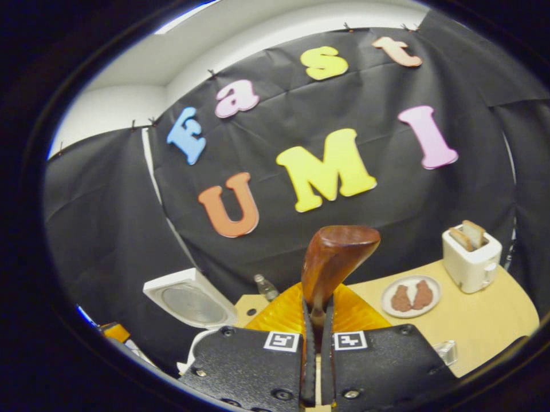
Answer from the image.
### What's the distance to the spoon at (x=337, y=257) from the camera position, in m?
approx. 0.077 metres

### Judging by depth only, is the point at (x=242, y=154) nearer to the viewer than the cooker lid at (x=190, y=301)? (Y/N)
N

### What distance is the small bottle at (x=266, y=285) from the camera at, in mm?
approx. 607 millimetres

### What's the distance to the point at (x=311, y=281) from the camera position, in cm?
approx. 9.4 centimetres

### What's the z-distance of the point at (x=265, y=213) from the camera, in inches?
approx. 32.6 inches

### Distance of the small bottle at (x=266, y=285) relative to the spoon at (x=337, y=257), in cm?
approx. 61.1 centimetres

